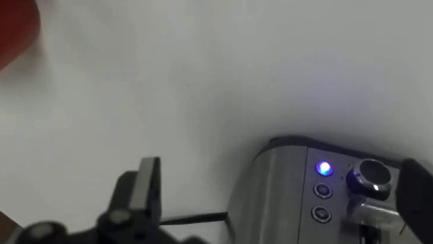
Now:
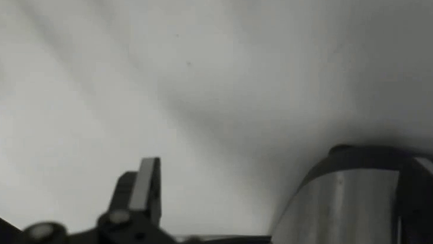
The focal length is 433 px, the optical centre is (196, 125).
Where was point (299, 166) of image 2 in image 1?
[248, 152]
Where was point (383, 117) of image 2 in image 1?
[295, 118]
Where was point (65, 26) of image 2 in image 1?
[110, 58]
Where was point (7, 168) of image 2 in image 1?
[30, 164]
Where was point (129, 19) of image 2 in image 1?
[154, 55]
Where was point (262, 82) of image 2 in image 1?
[229, 96]
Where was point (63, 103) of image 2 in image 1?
[94, 110]
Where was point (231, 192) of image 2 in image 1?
[203, 174]
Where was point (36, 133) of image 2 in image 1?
[65, 134]
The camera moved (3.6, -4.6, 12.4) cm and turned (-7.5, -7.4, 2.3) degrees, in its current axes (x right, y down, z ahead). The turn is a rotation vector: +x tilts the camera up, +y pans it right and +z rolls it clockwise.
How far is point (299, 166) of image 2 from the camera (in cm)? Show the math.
Same point in image 1: (248, 152)
Lens distortion: small
With the camera's turn undone = (248, 152) rotated by (7.5, 7.4, -2.3) degrees = (306, 92)
Shift in y = 92 - 166 = -74 px
Pixels from centre = 92 - 125 = -33 px
Depth = (focal length * move down - pixels from centre * move ahead) / shift = (433 * (-4.6) - (-33) * 12.4) / (-74) = (-1991.8 - (-409.2)) / (-74) = -1582.6 / (-74) = 21.4 cm
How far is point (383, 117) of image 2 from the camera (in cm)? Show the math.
Same point in image 1: (295, 118)
Lens distortion: small
With the camera's turn undone = (295, 118) rotated by (7.5, 7.4, -2.3) degrees = (356, 54)
Shift in y = 54 - 117 = -63 px
Pixels from centre = 54 - 125 = -71 px
Depth = (focal length * move down - pixels from centre * move ahead) / shift = (433 * (-4.6) - (-71) * 12.4) / (-63) = (-1991.8 - (-880.4)) / (-63) = -1111.4 / (-63) = 17.6 cm
